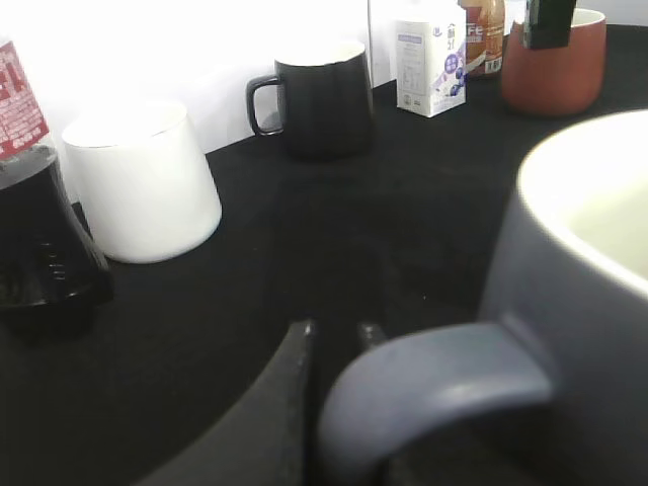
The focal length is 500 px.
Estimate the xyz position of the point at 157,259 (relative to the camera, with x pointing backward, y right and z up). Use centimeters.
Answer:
(-32.9, -11.0, -2.2)

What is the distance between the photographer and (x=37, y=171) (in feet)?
0.789

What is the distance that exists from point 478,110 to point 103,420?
1.377ft

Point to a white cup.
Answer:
(143,182)

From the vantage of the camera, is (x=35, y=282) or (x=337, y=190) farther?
(x=337, y=190)

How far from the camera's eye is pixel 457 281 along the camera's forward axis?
0.929 feet

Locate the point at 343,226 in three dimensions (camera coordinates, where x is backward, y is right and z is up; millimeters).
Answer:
(-344, 13, 0)

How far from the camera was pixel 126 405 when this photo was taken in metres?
0.234

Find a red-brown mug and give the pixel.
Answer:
(552, 61)

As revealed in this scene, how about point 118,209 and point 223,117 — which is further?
point 223,117

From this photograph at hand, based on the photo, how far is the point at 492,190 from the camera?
1.191ft

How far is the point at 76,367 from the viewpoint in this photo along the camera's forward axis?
25.8cm

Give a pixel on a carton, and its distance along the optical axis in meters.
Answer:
(430, 56), 0.470 meters

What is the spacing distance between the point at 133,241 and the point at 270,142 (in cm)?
19.5

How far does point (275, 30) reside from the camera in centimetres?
48.4

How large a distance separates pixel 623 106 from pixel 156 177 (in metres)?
0.419

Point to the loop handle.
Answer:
[435, 380]

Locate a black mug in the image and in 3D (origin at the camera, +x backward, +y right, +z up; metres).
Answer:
[315, 96], at (-0.417, -0.007, 0.108)

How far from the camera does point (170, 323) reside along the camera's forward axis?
278 millimetres

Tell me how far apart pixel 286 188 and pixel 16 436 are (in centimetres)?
23.8

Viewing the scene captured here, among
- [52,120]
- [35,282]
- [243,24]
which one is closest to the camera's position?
[35,282]

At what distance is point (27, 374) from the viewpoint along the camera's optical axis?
0.258 meters
